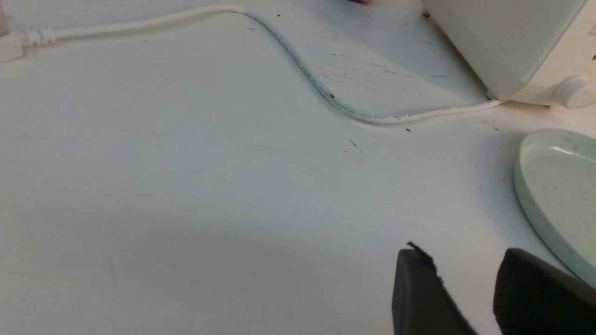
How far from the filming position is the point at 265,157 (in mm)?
275

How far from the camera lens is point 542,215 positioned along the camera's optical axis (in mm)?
306

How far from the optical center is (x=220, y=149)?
10.53 inches

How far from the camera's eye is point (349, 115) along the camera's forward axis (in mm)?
336

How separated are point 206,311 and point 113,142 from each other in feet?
0.38

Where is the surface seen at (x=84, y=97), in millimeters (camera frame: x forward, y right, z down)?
(262, -134, -47)

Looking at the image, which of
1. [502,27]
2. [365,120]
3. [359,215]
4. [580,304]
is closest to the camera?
[580,304]

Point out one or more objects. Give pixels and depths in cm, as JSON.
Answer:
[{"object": "plate", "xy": [554, 186], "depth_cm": 35.1}]

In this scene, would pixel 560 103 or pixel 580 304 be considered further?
pixel 560 103

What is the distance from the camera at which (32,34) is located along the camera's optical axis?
0.28 metres

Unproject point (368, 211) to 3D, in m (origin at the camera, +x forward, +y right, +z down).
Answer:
(0.270, 0.044, 0.025)

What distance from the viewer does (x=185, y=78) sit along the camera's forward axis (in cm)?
30.5

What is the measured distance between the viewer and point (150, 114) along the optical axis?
0.27 meters

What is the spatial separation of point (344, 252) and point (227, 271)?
0.226 feet

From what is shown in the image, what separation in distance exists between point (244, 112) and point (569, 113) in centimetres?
38.0

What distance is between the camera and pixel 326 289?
22.2 cm

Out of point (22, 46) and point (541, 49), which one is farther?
point (541, 49)

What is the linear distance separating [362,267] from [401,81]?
0.734ft
